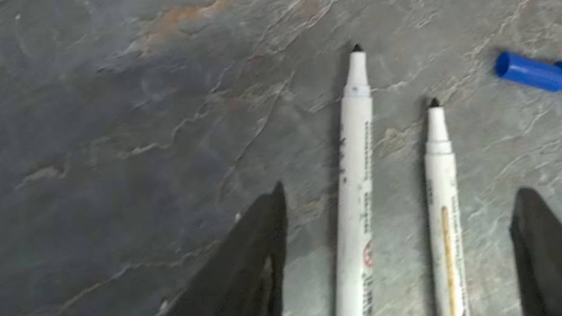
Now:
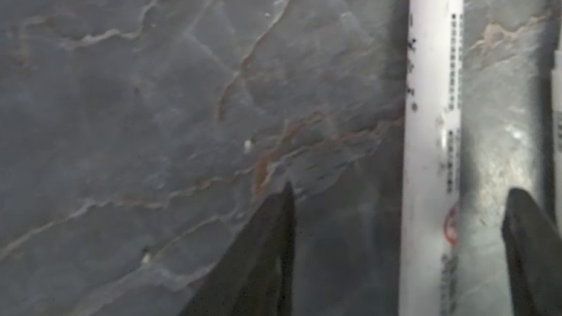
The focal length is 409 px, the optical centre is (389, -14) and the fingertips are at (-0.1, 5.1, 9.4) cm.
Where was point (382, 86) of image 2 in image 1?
[324, 171]
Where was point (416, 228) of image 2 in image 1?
[346, 258]
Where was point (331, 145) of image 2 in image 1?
[292, 213]
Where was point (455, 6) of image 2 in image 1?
[367, 118]
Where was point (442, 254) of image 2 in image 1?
[362, 273]
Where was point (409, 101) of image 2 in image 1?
[341, 177]
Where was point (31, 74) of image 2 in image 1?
[95, 176]
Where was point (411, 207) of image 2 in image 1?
[343, 244]
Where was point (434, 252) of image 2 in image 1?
[358, 272]
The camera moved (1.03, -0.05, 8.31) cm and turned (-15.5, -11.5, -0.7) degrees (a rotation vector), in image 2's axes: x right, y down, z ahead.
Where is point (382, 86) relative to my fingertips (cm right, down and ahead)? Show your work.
In image 1: (324, 171)
Lens distortion: small, but non-square pixels can throw off triangulation
Depth by eye ≈ 10.8 cm
Right of the camera = (x − centre x) × depth / focal length = (382 − 389) × 10.8 / 409 = -0.2 cm
Down from the camera = (y − centre y) × depth / focal length = (86 − (-14)) × 10.8 / 409 = 2.6 cm
Offset = (right, down, depth) − fingertips = (-0.2, 2.6, 10.8) − (-0.1, 5.1, 9.4) = (-0.1, -2.5, 1.4) cm
Is that point where the fingertips would close? no
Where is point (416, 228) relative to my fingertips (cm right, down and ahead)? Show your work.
In image 1: (346, 258)
Lens distortion: small, but non-square pixels can throw off triangulation
Depth by eye ≈ 9.7 cm
Right of the camera ≈ 0.6 cm
Down from the camera ≈ 5.4 cm
Offset = (right, down, depth) − fingertips = (0.6, 5.4, 9.7) − (-0.1, 5.1, 9.4) = (0.7, 0.3, 0.3) cm
Is that point where the fingertips would close? yes
